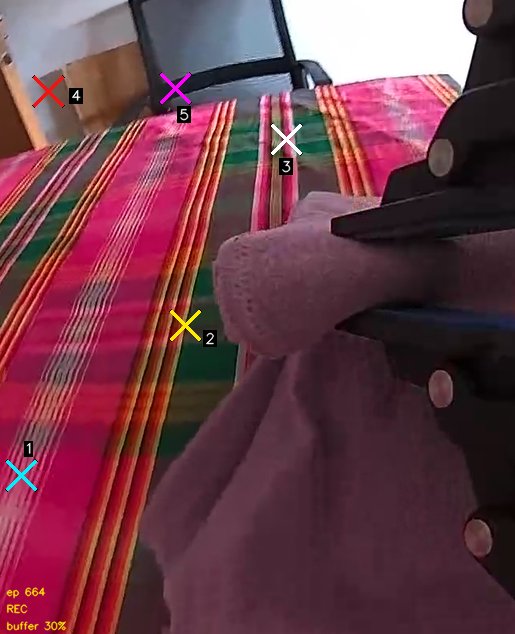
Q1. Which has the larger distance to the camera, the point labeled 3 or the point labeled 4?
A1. the point labeled 4

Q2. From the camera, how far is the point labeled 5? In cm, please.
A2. 130 centimetres

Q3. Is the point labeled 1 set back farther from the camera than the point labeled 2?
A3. no

